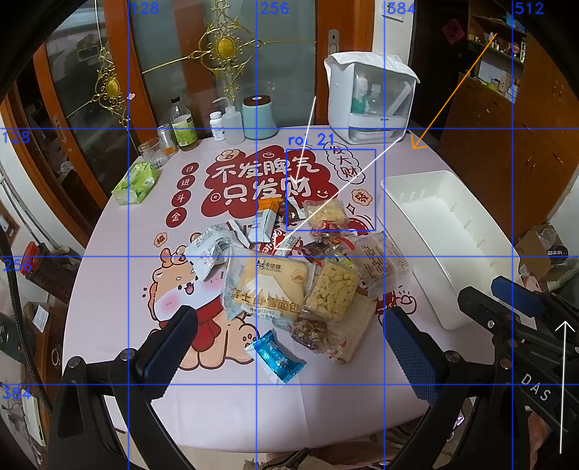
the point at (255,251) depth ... 37.5 cm
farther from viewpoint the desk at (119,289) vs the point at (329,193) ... the point at (329,193)
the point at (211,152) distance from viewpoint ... 63.8 cm
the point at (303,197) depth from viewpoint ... 49.4 cm
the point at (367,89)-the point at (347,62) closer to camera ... the point at (347,62)
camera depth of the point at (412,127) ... 240.7 cm
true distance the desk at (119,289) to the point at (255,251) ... 30.8 cm
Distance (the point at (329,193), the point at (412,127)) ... 292.4 cm
